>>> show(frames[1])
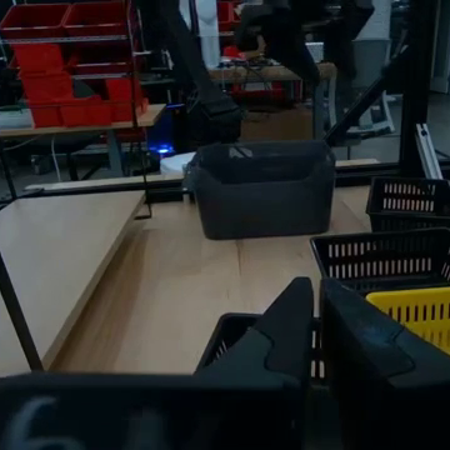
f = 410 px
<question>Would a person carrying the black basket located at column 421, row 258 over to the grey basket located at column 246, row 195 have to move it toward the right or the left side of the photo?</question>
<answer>Left.</answer>
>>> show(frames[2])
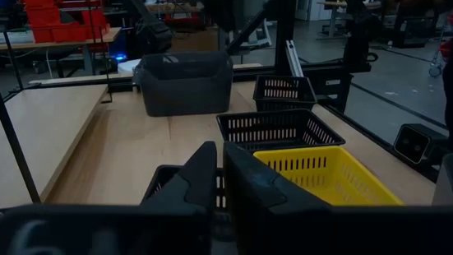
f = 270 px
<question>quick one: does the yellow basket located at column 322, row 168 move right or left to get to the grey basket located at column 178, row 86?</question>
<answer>Left.</answer>
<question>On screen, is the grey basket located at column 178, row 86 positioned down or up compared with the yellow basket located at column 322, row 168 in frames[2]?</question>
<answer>Up.</answer>
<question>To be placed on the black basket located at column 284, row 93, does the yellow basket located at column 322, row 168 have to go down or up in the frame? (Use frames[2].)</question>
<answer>Up.</answer>
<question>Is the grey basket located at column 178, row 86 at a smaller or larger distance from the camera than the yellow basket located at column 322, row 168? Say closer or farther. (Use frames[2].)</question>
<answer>Farther.</answer>
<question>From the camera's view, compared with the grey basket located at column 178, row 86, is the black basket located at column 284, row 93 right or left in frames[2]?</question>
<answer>Right.</answer>
